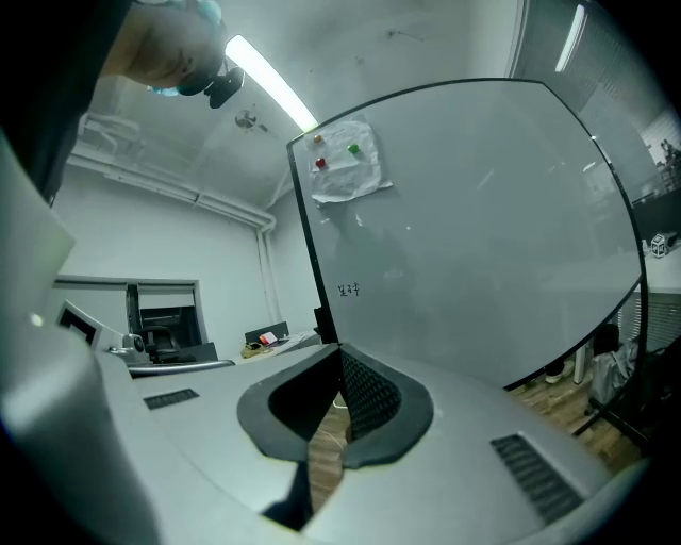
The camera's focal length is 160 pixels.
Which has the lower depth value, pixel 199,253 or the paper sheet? The paper sheet is the nearer one.
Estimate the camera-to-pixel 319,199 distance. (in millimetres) 402 mm, roughly.
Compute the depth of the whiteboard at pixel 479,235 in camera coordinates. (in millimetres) About 277 mm.
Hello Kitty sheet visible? Nope.
